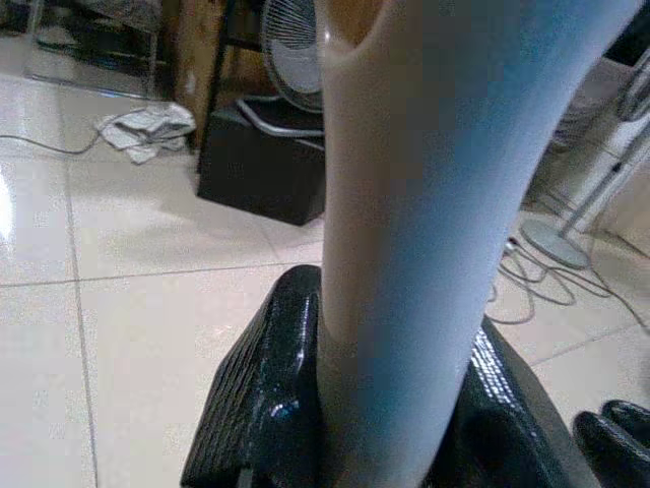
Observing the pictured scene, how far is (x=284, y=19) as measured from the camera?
1.024 m

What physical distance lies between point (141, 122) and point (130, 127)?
0.129 ft

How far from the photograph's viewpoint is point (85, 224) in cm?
103.8

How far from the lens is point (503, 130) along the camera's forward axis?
6.2 centimetres

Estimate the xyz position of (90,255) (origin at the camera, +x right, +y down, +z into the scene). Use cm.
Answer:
(-55.9, 2.5, 97.3)

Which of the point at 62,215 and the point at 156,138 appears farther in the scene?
the point at 156,138

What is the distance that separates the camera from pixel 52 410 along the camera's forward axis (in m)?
0.713

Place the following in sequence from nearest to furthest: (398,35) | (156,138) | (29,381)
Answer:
(398,35) → (29,381) → (156,138)

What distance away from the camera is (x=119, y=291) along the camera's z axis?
92.6 centimetres

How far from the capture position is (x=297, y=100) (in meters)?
1.178

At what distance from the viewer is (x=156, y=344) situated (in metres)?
0.864

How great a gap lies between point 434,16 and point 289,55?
3.780 feet

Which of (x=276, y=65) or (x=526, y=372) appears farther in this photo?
(x=276, y=65)

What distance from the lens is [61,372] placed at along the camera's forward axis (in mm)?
761

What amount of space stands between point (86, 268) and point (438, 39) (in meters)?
1.055

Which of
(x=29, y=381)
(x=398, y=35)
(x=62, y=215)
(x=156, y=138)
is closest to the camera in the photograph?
(x=398, y=35)

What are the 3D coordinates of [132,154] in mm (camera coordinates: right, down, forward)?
(-627, -293, 1324)

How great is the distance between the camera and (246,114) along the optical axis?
117.1 centimetres

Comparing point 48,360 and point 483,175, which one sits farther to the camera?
point 48,360

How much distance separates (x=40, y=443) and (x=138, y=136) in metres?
0.980

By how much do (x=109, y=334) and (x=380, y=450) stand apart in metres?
0.921

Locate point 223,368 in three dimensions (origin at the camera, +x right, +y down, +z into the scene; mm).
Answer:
(-17, 20, 68)

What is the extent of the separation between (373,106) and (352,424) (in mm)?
46
